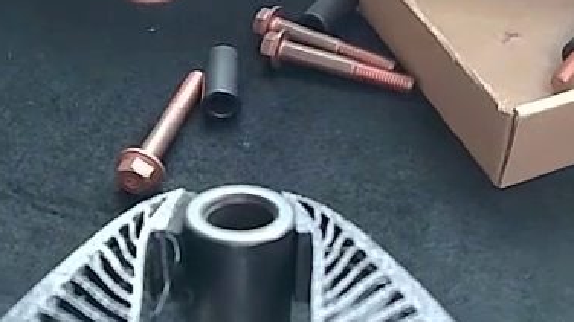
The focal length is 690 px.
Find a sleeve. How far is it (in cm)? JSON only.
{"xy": [238, 315], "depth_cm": 12.0}
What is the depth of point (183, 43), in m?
0.364
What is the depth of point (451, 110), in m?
0.292
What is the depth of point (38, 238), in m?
0.277
